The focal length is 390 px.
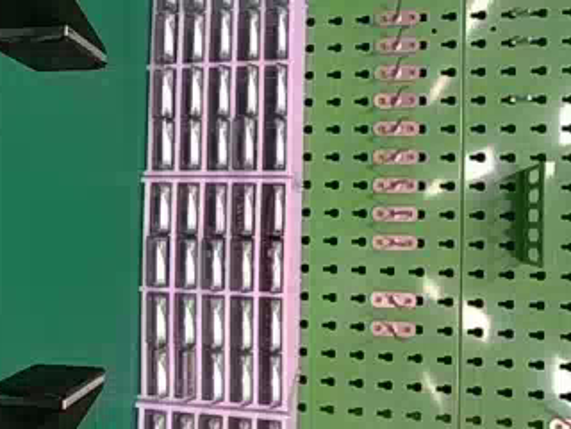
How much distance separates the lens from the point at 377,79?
680 millimetres

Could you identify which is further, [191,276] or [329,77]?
[329,77]

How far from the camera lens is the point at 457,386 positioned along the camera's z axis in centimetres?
63.9

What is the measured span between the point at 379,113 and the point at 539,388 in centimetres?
53.6

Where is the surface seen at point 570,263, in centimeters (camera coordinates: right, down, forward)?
(47.3, 8.2, 62.0)

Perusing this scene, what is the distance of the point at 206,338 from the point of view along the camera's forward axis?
558 millimetres

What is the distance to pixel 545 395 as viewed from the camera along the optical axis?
61.7 cm

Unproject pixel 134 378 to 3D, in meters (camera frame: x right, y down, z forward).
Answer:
(-0.217, 0.235, 0.555)

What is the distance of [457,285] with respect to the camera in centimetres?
64.7

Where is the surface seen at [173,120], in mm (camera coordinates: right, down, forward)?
(-164, -138, 575)

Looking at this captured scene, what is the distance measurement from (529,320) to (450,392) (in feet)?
0.585

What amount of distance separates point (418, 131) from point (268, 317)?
1.329 ft

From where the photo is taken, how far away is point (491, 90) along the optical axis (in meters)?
0.650

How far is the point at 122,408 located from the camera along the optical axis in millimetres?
525

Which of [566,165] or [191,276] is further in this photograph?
[566,165]

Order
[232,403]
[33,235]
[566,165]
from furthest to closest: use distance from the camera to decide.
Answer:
[566,165]
[232,403]
[33,235]

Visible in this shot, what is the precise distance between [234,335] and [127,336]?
0.484 feet

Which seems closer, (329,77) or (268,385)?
(268,385)

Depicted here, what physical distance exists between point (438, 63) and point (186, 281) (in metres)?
0.556

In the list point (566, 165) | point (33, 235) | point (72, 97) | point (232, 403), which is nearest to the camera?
point (33, 235)

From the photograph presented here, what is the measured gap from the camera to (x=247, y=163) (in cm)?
54.7

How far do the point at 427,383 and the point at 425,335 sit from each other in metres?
0.082

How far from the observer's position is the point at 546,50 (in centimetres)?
63.8
